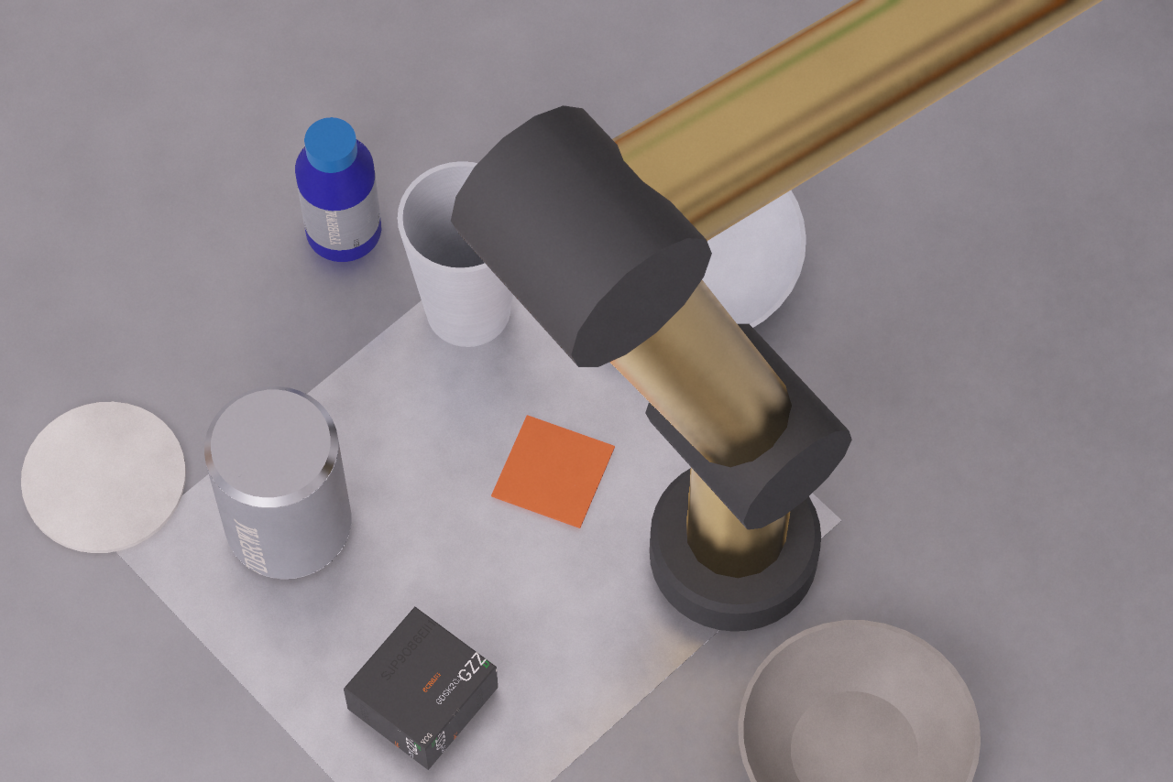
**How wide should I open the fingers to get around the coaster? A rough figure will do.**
0.1 meters

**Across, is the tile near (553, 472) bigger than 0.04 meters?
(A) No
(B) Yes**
(B)

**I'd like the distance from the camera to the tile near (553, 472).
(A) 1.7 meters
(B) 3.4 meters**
(A)

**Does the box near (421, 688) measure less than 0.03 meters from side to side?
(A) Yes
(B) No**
(B)

